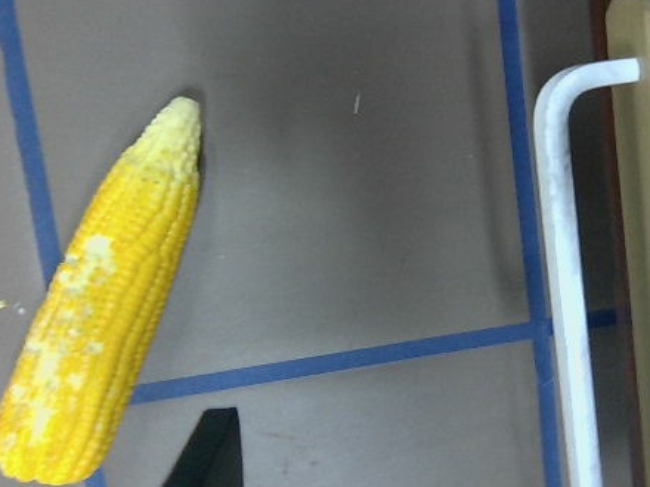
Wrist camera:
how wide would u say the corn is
Around 4.7 centimeters

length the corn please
Around 17.9 centimeters

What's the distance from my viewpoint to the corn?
Around 29.2 centimeters

